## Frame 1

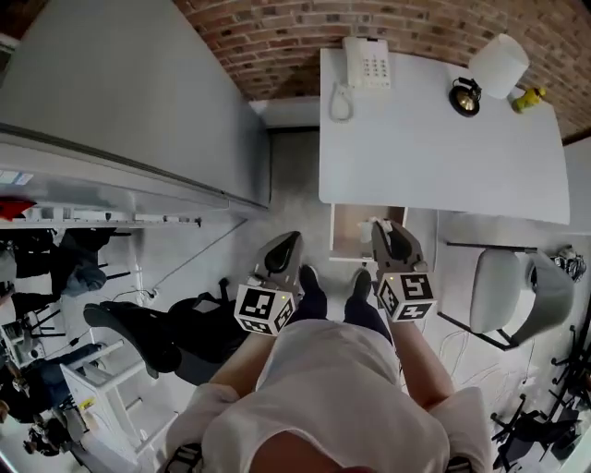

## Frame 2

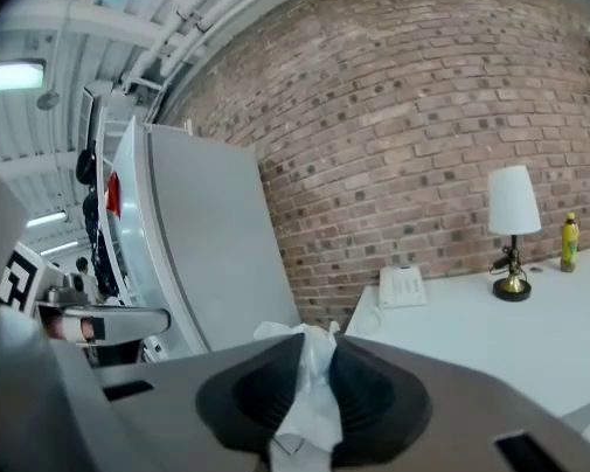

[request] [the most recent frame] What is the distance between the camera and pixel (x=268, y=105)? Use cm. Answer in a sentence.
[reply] The camera's distance to pixel (x=268, y=105) comes out to 83.5 cm.
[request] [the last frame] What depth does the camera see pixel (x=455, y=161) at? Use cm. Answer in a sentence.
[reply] The depth at pixel (x=455, y=161) is 48.3 cm.
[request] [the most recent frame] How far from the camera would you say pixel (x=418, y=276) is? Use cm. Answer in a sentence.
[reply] Pixel (x=418, y=276) sits 55.9 cm from the camera.
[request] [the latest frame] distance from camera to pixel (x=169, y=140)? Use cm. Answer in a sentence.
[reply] The depth at pixel (x=169, y=140) is 48.5 cm.
